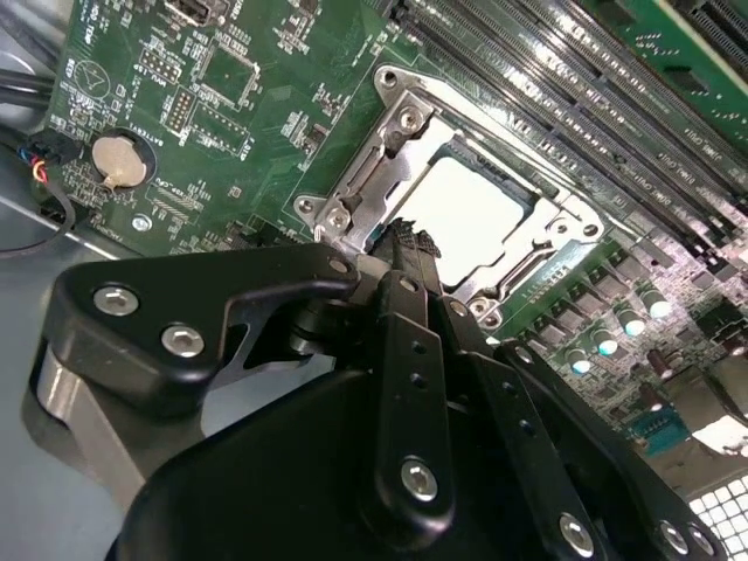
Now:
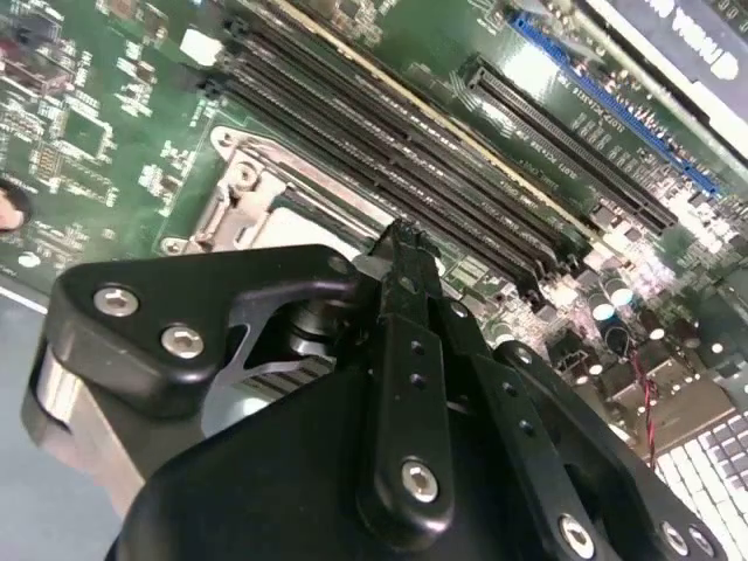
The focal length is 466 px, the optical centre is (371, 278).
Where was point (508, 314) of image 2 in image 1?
[662, 280]
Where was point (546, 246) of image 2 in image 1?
[725, 200]
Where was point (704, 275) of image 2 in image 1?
out of view
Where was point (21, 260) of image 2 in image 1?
[134, 222]
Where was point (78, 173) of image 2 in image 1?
[213, 122]
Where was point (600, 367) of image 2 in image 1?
out of view
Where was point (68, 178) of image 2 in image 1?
[201, 127]
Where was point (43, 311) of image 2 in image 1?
hidden
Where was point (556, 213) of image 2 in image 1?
[739, 165]
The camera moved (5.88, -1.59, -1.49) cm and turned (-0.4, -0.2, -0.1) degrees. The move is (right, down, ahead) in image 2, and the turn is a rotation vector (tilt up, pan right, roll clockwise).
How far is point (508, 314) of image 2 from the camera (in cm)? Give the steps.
Match in image 1: (662, 280)
Lens distortion: small
Without the rotation = (662, 280) rotated by (0.4, 0.2, 0.1) degrees = (664, 277)
Shift in x = 664 - 508 = 156 px
Pixels from centre = 664 - 371 = 293 px
Depth = (focal length * move right - pixels from centre * move ahead) / shift = (466 * 5.88 - 293 * (-1.49)) / 156 = (2740.08 - (-436.57)) / 156 = 3176.65 / 156 = 20.4 cm
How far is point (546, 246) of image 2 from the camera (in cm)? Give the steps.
Match in image 1: (725, 200)
Lens distortion: small
Without the rotation = (725, 200) rotated by (0.4, 0.2, 0.1) degrees = (728, 197)
Shift in x = 728 - 546 = 182 px
Pixels from centre = 728 - 371 = 357 px
Depth = (focal length * move right - pixels from centre * move ahead) / shift = (466 * 5.88 - 357 * (-1.49)) / 182 = (2740.08 - (-531.93)) / 182 = 3272.01 / 182 = 18.0 cm
